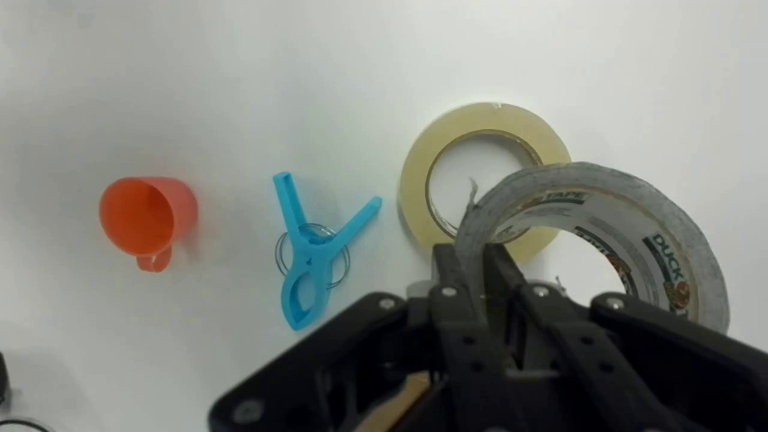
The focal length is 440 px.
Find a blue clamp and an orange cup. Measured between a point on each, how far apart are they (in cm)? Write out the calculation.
Blue clamp: at (313, 255), depth ~ 32.5 cm
Orange cup: at (147, 206), depth ~ 33.1 cm
Difference in the image plane ~ 13.1 cm
Depth difference = 33.1 - 32.5 = 0.6 cm
Distance = sqrt(difference in the image plane**2 + depth difference**2) = sqrt(13.1**2 + 0.6**2) = 13.1 cm
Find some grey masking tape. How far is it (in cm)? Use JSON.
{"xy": [579, 197], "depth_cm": 17.4}
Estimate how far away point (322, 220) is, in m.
0.337
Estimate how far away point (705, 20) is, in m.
0.274
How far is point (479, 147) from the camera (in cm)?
30.8
